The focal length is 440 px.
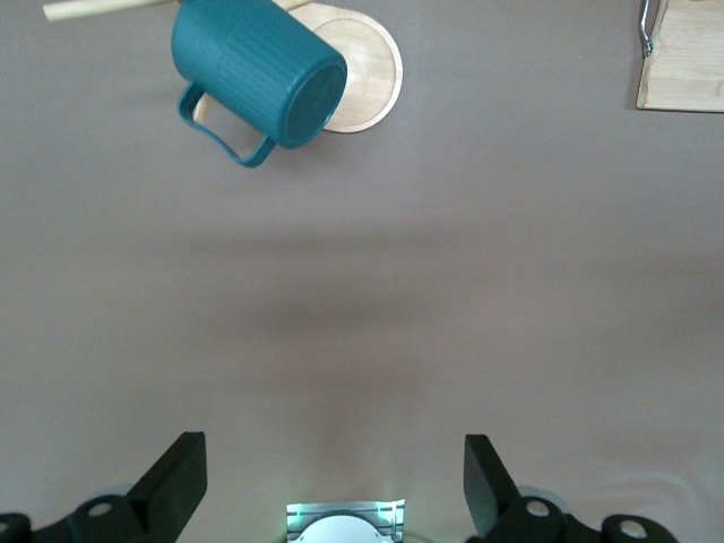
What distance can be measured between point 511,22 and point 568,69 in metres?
0.09

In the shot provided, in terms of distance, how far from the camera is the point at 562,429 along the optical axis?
71.0 cm

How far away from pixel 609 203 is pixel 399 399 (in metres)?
0.41

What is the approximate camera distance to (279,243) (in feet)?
1.92

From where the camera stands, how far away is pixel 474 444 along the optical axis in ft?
0.47

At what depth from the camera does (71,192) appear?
0.55 metres

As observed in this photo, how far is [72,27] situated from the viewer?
1.616 ft

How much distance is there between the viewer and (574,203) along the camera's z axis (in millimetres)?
597

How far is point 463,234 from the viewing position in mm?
599

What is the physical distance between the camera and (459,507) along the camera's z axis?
74.4 cm

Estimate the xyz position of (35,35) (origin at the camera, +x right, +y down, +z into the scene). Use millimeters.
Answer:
(-372, -272, 492)

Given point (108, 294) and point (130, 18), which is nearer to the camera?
point (130, 18)

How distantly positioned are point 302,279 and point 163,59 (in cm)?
31.4

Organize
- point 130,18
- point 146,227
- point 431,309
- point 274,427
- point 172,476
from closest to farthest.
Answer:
1. point 172,476
2. point 130,18
3. point 146,227
4. point 431,309
5. point 274,427

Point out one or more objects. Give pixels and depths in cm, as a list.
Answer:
- cup (255, 74): 27.6 cm

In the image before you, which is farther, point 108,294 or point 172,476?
point 108,294

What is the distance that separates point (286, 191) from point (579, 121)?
1.280 feet

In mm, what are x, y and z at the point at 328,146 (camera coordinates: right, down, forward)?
(-46, -164, 552)
